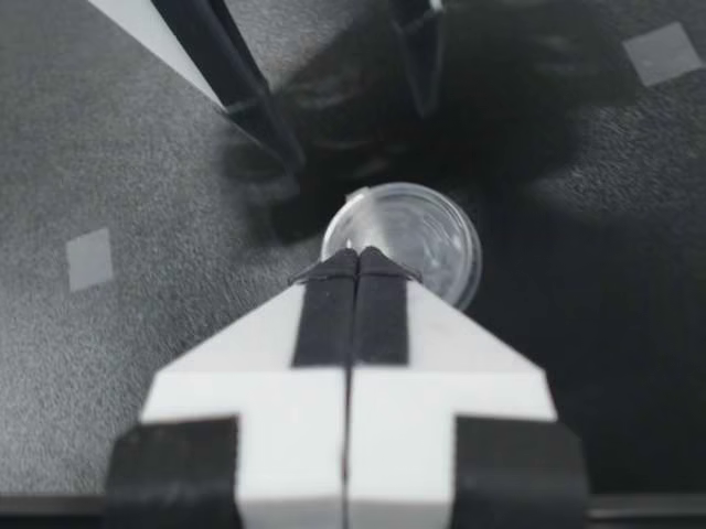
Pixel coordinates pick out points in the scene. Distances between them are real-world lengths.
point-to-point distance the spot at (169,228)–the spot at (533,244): 133 millimeters
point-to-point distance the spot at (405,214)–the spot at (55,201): 152 millimeters
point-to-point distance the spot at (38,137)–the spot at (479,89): 185 millimeters
